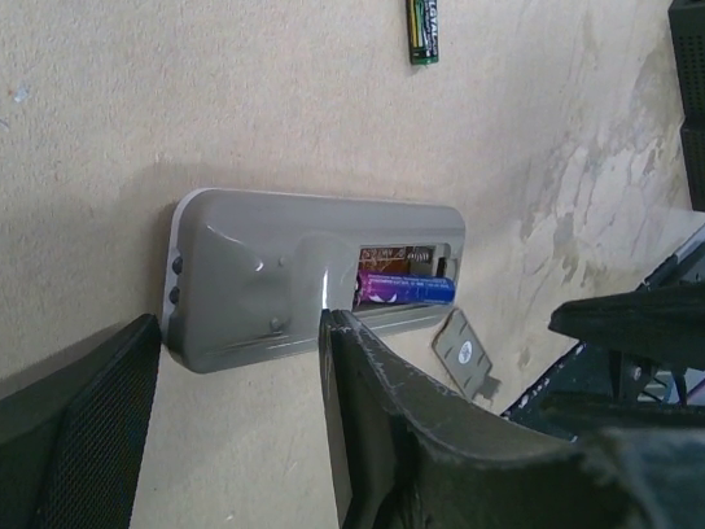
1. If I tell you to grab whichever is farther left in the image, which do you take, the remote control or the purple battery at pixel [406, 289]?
The remote control
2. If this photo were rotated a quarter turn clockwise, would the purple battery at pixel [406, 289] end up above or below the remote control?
Below
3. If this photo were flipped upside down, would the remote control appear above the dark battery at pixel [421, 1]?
Yes
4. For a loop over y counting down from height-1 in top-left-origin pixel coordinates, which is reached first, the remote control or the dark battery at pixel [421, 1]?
The remote control
